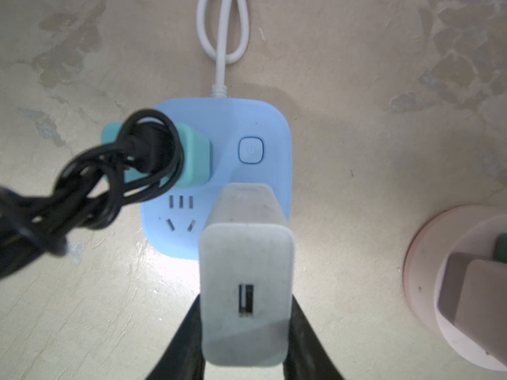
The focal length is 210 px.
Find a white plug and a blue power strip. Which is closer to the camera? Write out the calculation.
White plug: at (246, 239), depth ≈ 7.0 cm
Blue power strip: at (246, 129), depth ≈ 13.5 cm
Depths: 7.0 < 13.5
Closer to the camera: white plug
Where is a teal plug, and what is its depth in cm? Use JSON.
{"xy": [195, 174], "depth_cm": 11.3}
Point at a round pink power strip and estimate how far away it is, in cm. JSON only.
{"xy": [466, 228], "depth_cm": 14.0}
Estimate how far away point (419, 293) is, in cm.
15.4
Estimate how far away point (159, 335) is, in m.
0.178
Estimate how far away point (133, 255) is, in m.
0.174
